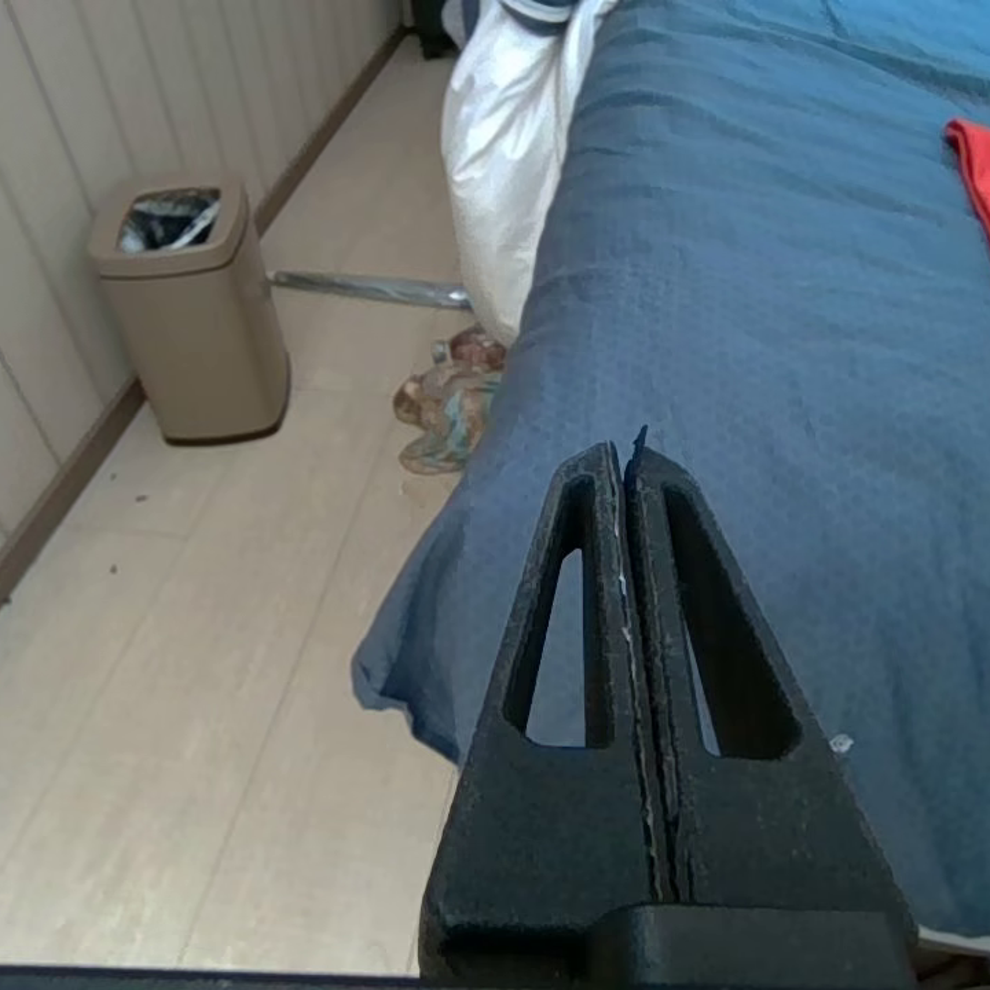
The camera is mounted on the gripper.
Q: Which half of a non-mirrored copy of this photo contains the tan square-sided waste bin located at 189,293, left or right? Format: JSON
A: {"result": "left"}
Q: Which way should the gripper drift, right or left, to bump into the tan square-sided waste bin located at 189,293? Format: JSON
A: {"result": "left"}
